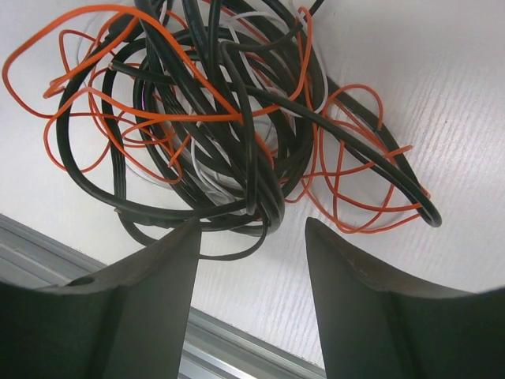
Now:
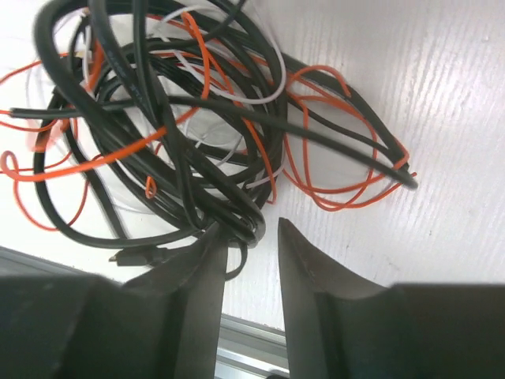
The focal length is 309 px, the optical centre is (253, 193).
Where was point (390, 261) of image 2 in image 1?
hidden
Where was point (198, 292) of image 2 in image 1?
on the gripper
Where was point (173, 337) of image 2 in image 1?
on the gripper
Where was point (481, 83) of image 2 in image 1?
out of view
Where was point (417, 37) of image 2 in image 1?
out of view
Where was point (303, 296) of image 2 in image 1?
on the gripper
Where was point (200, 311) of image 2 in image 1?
on the gripper
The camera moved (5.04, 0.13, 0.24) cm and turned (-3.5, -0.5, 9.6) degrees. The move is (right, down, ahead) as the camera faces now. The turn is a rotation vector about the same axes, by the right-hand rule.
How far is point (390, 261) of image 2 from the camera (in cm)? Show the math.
Match in image 1: hidden, so can't triangulate
Estimated depth ~ 18.9 cm
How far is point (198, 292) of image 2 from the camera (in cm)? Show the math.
Match in image 1: it moves with the camera, so can't triangulate
Estimated depth ~ 7.2 cm
